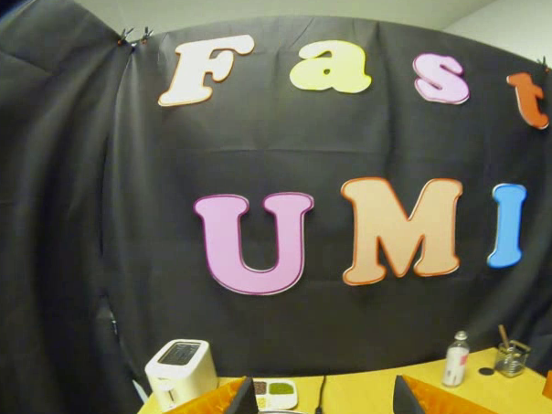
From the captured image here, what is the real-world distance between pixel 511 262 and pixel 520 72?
78.4cm

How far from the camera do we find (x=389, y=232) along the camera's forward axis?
26.87 inches

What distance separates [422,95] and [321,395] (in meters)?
0.968

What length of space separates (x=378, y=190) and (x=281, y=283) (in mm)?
363

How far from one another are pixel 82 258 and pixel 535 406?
1.257 m

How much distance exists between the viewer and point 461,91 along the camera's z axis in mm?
690

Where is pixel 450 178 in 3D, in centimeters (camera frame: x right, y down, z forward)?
(45.9, -10.2, 68.3)

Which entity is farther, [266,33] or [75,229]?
[266,33]

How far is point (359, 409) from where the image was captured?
507mm

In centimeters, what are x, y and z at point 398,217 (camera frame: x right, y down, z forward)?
(30.3, 2.3, 68.0)

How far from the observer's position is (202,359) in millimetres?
599

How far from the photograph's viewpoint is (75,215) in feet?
2.187

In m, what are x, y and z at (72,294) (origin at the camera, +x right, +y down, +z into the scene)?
(-0.558, 0.231, 0.612)

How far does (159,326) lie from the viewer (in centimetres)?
75.5

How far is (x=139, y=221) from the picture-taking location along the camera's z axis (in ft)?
2.508

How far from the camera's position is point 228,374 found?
735 mm

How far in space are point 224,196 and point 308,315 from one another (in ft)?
1.352

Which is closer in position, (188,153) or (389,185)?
(389,185)

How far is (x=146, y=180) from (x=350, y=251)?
598 mm

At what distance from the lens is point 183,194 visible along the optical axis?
0.756 m
